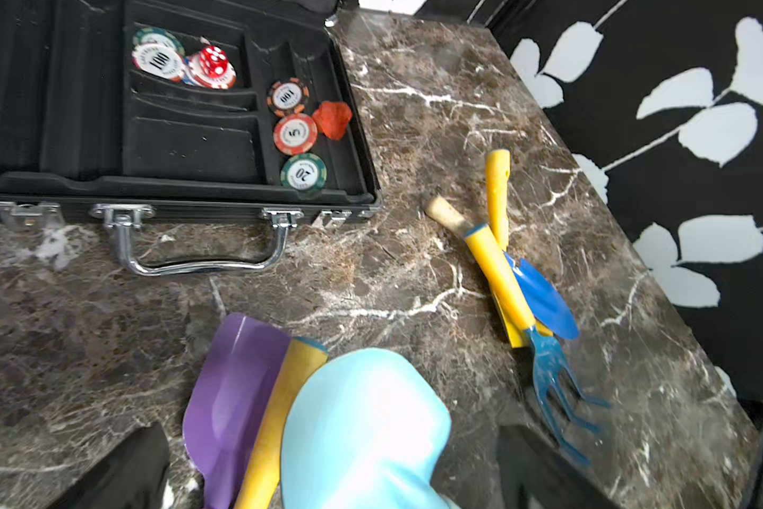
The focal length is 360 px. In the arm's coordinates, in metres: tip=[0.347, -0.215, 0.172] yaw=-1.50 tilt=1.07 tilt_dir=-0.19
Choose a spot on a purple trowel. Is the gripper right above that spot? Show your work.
Purple trowel: pixel (232, 398)
Spot straight below the gripper: (286, 446)
Error right in the picture ≈ -0.001 m
Error up in the picture ≈ 0.028 m
Picture right, in the arm's axes = (cos(yaw), sin(yaw)) = (cos(-1.50), sin(-1.50)) = (0.071, -0.997)
Picture up, in the arm's axes = (-sin(yaw), cos(yaw)) = (0.997, 0.071)
Move = error right · picture right + error up · picture up = -0.001 · (0.071, -0.997) + 0.028 · (0.997, 0.071) = (0.028, 0.003) m
New position = tip + move = (0.347, -0.215) + (0.028, 0.003) = (0.375, -0.212) m
Distance to move = √(0.028² + 0.003²) = 0.028 m
Lined up (within 0.02 m)? 0.028 ≥ 0.02, so no
